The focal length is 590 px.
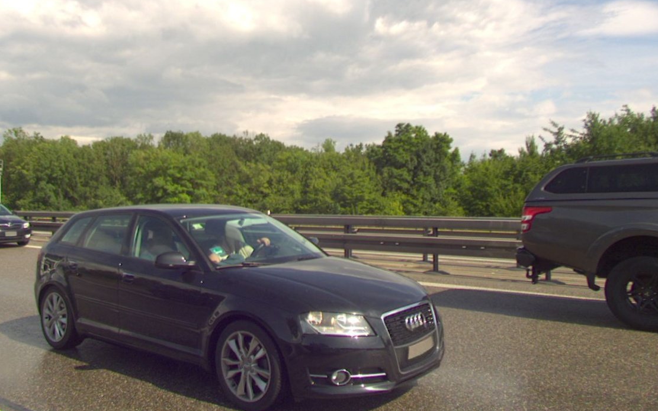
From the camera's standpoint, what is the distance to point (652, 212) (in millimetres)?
6712

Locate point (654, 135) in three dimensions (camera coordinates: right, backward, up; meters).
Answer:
(27.65, -54.64, 5.94)

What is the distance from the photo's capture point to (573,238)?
7087mm

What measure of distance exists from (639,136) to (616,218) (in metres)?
60.3

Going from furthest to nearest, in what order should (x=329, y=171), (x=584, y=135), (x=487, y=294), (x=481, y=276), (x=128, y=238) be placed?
(x=329, y=171) → (x=584, y=135) → (x=481, y=276) → (x=487, y=294) → (x=128, y=238)

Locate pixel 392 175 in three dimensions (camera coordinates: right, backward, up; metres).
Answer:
(6.66, -65.61, 3.28)

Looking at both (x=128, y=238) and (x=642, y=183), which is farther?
(x=642, y=183)

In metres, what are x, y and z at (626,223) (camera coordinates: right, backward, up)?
(3.16, -6.80, -0.18)

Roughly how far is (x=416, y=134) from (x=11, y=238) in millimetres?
56059

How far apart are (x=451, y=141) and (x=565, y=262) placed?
64179 millimetres

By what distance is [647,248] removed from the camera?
263 inches

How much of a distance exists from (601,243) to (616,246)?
0.52ft

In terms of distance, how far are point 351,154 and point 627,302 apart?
64815 mm

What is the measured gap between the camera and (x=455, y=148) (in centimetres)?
7032

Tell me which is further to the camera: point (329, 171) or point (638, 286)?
point (329, 171)

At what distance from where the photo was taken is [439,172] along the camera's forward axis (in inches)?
2611

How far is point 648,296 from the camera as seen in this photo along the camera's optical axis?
670cm

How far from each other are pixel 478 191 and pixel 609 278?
51.5 metres

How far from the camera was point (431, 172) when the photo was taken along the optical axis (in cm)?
6492

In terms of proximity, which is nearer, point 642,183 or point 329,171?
point 642,183

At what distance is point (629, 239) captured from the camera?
7022mm

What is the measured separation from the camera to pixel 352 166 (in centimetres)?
6950

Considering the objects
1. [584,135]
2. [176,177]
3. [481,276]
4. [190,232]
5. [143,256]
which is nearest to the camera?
[143,256]
